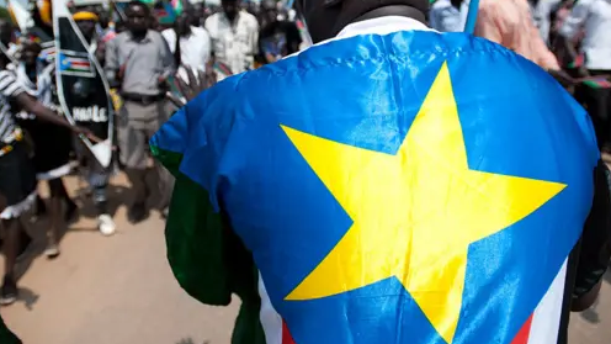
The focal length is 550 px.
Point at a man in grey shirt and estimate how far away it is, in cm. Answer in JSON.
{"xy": [139, 100], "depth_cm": 405.6}
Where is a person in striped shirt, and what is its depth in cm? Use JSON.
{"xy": [4, 143], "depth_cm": 315.6}
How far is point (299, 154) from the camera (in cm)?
134.0
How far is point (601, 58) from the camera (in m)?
4.351
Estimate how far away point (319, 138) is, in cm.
134.4
